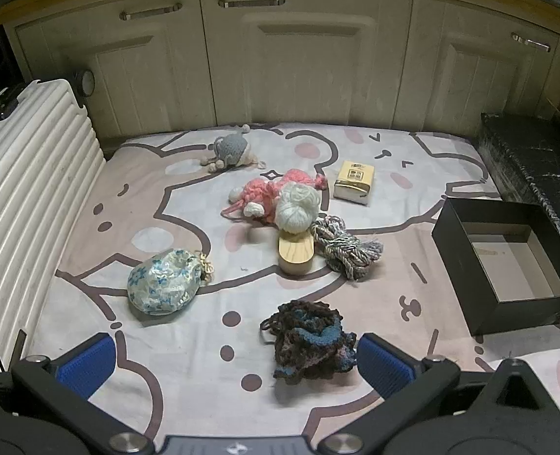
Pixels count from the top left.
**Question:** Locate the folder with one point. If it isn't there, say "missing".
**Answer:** missing

**Question:** Can you tell how far the small yellow box is from the camera? Tell me briefly. If it isn't there, say "missing".
**Answer:** Its depth is about 54 cm.

**Question:** Say the depth of the floral pouch. Tell me briefly. If it isn't there, say "missing".
**Answer:** It's roughly 41 cm from the lens.

